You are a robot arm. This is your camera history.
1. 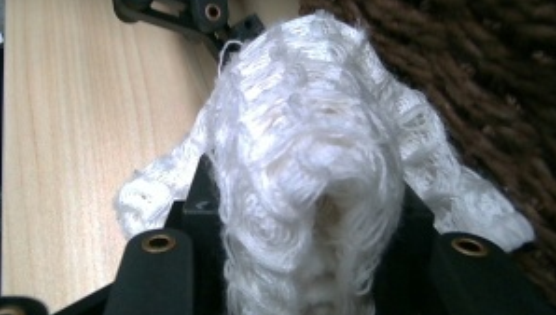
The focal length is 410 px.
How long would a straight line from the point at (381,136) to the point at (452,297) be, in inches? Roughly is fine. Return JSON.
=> {"value_in": 1}
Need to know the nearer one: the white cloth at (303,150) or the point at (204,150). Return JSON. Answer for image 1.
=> {"value": "white cloth at (303,150)"}
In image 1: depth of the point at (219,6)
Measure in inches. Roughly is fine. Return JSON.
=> {"value_in": 5}
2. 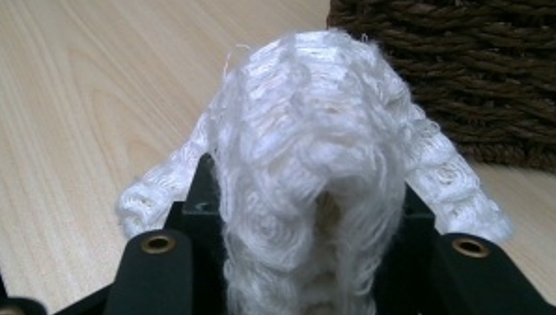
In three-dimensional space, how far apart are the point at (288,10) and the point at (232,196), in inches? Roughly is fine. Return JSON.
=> {"value_in": 7}
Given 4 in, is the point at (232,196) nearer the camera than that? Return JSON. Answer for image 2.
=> {"value": true}
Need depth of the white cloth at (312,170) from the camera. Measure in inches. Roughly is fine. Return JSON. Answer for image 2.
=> {"value_in": 3}
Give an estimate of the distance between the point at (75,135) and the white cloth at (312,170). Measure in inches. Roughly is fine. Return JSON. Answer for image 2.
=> {"value_in": 6}
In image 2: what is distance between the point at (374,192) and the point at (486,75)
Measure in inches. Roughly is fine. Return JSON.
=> {"value_in": 4}
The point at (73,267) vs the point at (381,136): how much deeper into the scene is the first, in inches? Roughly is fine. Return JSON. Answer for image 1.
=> {"value_in": 2}
